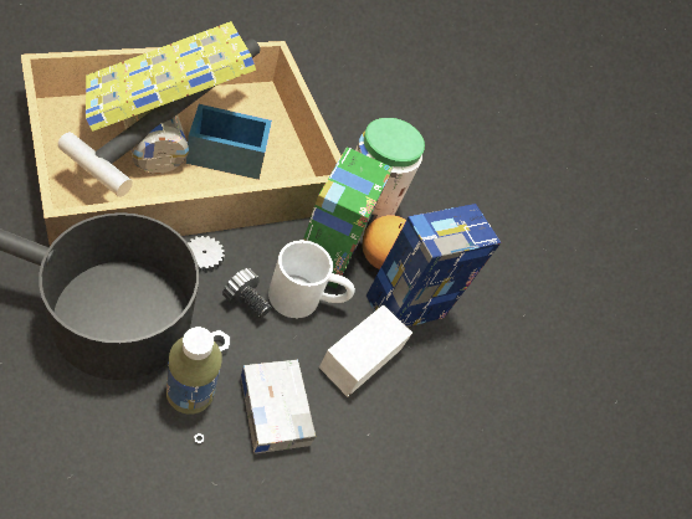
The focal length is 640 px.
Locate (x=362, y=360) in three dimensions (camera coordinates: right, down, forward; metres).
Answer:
(0.018, 0.117, 0.753)

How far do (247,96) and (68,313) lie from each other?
0.477m

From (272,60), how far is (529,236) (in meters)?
0.491

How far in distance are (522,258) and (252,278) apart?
0.422 meters

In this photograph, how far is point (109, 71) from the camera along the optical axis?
871 millimetres

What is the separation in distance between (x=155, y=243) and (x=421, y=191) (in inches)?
17.09

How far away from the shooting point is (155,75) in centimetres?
81.9

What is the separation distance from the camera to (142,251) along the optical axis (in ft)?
2.556

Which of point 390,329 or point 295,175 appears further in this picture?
point 295,175

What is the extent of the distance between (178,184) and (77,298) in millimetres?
227

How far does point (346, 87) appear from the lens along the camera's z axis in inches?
43.75

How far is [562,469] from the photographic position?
0.795 meters

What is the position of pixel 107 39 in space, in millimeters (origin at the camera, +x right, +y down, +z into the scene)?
(-399, -370, 1033)

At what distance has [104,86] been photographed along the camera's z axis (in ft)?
2.731

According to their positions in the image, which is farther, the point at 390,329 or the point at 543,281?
the point at 543,281

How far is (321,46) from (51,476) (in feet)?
2.781

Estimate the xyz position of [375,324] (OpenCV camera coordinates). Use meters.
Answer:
(0.035, 0.079, 0.787)

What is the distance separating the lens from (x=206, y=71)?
2.584 ft

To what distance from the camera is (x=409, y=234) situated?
73.8 cm

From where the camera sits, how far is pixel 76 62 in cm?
89.2
